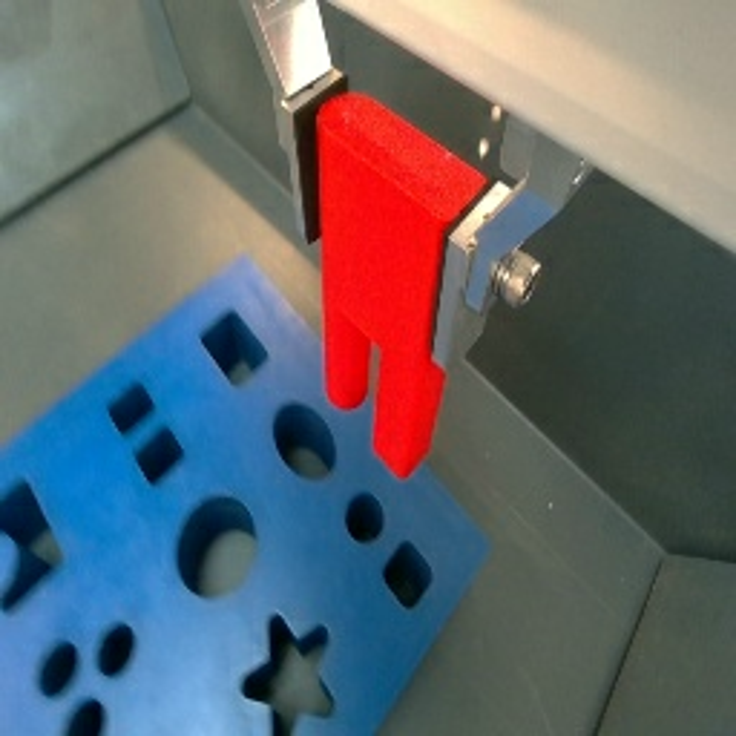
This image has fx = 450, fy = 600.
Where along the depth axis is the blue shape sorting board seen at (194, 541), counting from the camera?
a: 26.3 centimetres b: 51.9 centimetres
a: 26.3 centimetres
